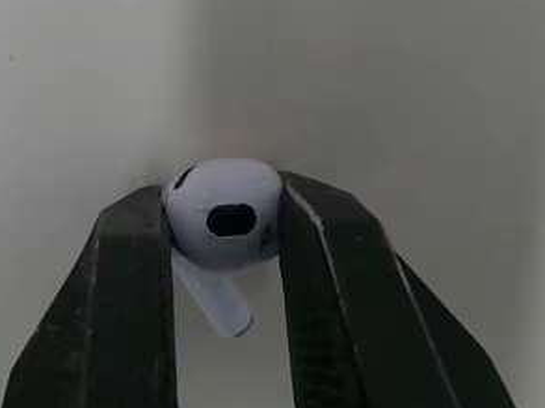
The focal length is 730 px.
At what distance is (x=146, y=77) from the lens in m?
0.094

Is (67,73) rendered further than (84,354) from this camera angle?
Yes

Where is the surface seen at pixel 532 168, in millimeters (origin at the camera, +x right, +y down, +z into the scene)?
(36, -5, 110)

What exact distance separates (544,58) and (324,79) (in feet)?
0.097

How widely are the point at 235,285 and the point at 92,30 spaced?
0.129ft

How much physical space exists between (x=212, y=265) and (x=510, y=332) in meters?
0.054

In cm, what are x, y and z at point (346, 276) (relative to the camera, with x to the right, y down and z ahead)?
(0.7, 0.7, 7.4)

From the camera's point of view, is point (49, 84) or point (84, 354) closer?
point (84, 354)

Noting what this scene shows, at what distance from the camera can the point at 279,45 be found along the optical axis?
9.5 cm

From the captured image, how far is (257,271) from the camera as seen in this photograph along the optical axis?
0.101 metres

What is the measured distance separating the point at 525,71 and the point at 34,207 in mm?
70

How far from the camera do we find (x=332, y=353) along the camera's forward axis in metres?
0.073

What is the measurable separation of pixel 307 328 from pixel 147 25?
0.042 m

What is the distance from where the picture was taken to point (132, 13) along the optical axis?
0.293 ft

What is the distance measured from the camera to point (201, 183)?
0.302ft

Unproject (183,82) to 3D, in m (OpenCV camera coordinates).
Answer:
(-0.012, -0.016, 0.095)

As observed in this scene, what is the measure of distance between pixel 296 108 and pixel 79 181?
3.2cm

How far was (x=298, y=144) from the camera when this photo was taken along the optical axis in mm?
102

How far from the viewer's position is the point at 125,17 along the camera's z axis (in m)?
0.089

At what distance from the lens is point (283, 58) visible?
96 millimetres
